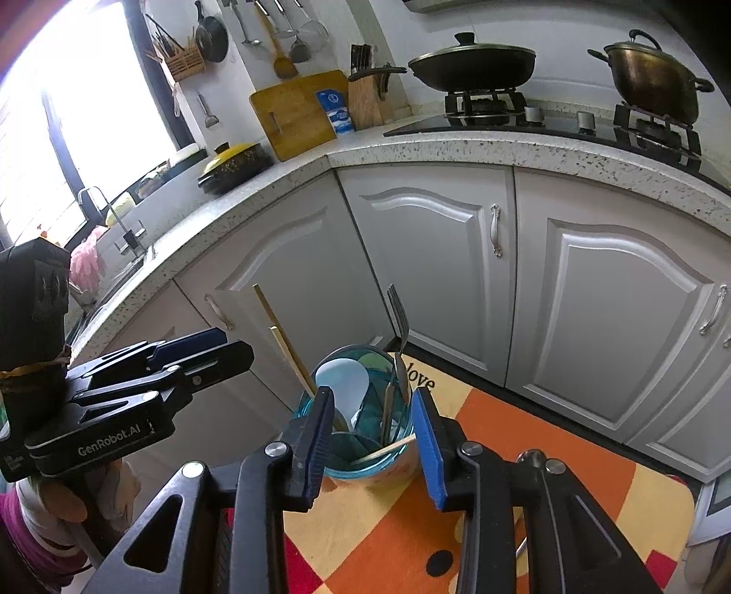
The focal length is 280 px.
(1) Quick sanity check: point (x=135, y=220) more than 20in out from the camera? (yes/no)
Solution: Yes.
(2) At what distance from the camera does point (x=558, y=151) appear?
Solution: 25.9cm.
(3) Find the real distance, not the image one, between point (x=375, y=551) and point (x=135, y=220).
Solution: 107.2cm.
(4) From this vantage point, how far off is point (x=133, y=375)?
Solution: 13.8cm.
